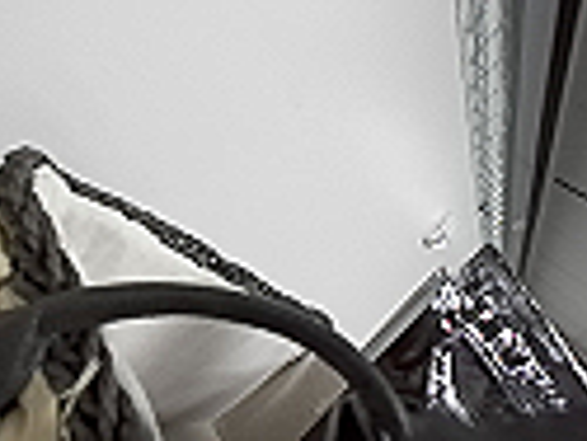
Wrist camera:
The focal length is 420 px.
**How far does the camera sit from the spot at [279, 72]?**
The spot at [279, 72] sits about 652 mm away.

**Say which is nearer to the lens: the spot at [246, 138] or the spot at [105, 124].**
Looks like the spot at [105, 124].

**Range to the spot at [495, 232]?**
The spot at [495, 232] sits about 1663 mm away.

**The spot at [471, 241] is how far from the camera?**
Around 1702 mm.

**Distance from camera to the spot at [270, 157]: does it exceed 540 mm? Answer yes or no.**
Yes.

